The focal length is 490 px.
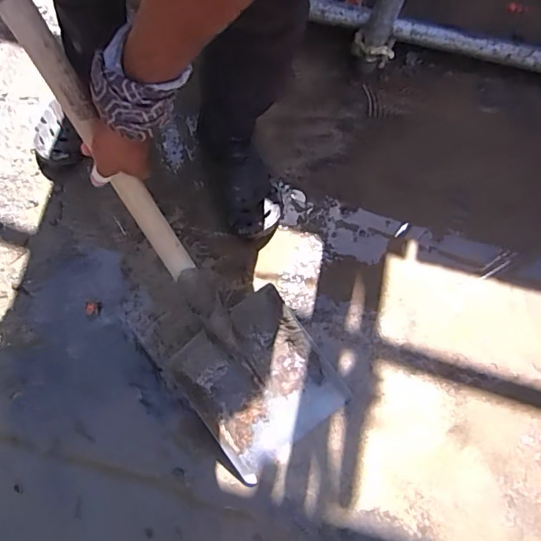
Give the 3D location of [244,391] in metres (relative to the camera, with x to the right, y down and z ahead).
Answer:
(-0.049, 0.214, 0.851)

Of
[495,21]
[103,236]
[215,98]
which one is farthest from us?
[495,21]

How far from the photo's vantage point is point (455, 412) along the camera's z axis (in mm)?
921

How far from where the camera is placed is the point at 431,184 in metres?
1.07

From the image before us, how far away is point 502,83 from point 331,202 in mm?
480

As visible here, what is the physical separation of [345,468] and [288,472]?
10.2cm

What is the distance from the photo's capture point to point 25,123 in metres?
1.05

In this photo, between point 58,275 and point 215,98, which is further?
point 58,275

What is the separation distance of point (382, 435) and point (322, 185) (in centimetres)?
50.3

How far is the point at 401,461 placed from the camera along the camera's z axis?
0.88 meters

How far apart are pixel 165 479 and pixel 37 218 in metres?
0.58

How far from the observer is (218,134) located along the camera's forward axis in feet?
2.70

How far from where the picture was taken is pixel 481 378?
3.092ft

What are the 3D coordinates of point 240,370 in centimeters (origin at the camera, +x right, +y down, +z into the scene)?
(-5.5, 17.7, 84.8)

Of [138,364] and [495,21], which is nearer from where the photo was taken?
[138,364]

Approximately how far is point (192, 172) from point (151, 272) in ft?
0.76

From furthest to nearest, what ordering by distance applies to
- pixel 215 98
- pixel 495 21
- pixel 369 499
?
pixel 495 21
pixel 369 499
pixel 215 98

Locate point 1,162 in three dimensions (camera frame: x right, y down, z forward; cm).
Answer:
(-57.7, -22.9, 100.5)

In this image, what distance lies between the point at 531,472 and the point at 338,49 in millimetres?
915

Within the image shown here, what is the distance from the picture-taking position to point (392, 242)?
1.01 metres

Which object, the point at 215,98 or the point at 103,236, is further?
the point at 103,236

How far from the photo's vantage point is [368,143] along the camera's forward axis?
3.572 feet

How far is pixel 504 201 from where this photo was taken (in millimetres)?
1091
